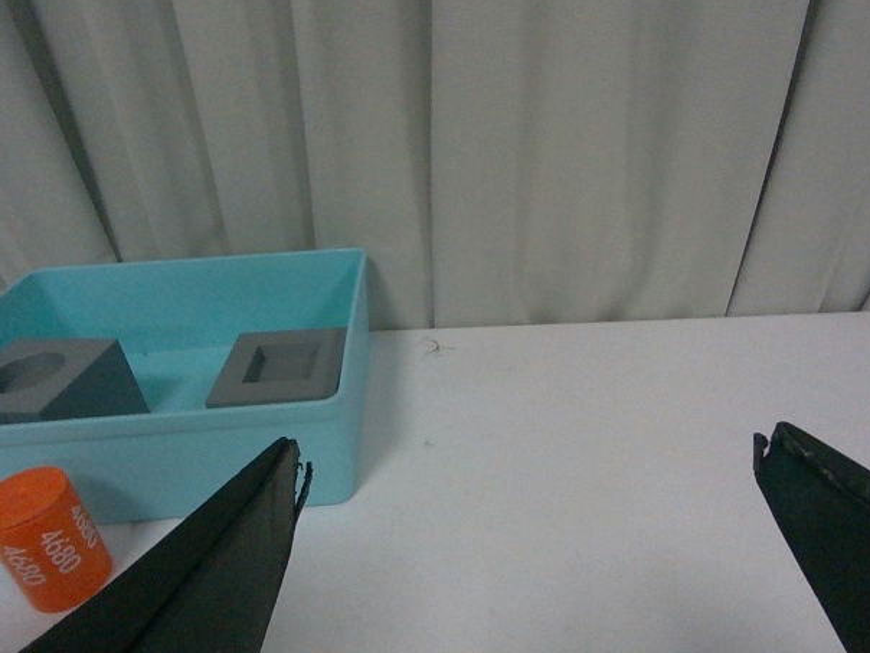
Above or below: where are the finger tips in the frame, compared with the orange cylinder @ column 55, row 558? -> above
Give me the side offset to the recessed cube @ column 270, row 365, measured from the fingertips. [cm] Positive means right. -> -15.8
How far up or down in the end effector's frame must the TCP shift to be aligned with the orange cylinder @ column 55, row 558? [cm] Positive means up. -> -22.1
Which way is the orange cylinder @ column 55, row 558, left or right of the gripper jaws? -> left
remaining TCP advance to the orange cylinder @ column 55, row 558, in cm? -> 13.9
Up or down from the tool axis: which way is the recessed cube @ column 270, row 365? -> down
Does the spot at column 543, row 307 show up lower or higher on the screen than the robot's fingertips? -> higher
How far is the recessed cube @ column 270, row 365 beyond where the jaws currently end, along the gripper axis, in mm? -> 289
